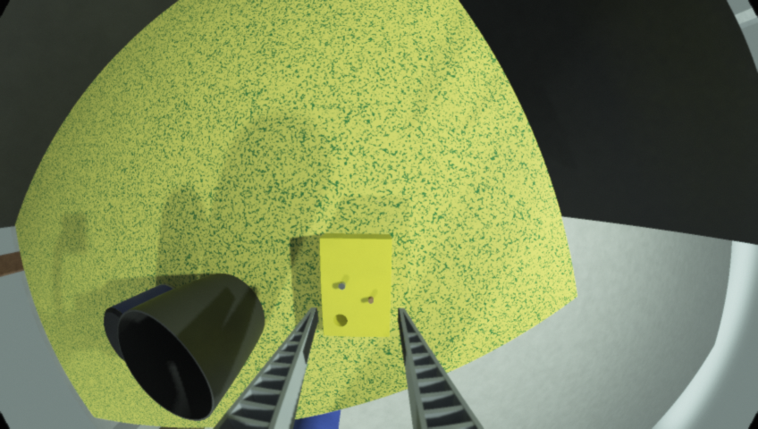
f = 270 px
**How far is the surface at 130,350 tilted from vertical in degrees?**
0 degrees

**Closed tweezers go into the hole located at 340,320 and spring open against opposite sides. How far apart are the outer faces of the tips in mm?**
15 millimeters

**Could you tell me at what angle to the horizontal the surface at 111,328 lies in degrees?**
0 degrees

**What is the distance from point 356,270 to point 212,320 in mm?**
141 millimeters

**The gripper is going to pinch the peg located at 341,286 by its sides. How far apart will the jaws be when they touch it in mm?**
7 millimeters

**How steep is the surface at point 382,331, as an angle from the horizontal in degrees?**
0 degrees

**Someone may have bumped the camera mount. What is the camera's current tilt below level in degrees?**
86 degrees

